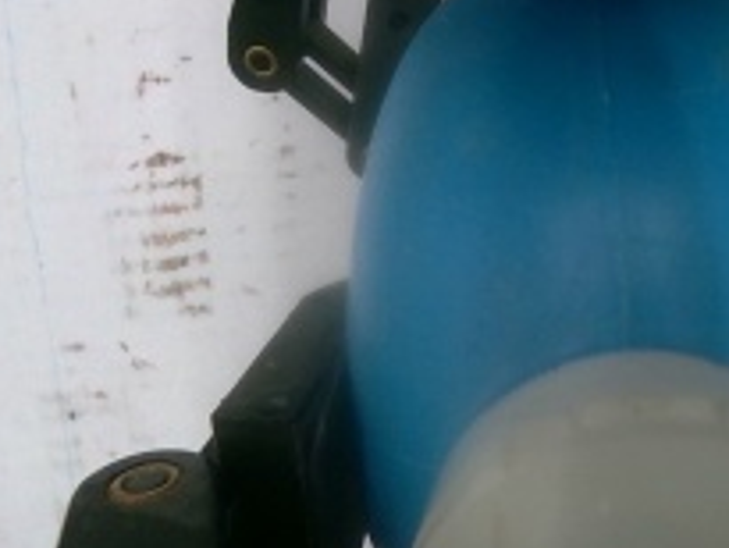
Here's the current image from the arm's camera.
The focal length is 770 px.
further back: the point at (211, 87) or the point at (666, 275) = the point at (211, 87)
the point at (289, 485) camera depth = 8 centimetres
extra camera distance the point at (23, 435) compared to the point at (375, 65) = 27 centimetres
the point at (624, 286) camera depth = 7 centimetres
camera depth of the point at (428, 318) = 8 centimetres
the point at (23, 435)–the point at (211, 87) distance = 19 centimetres
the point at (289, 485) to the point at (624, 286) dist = 4 centimetres
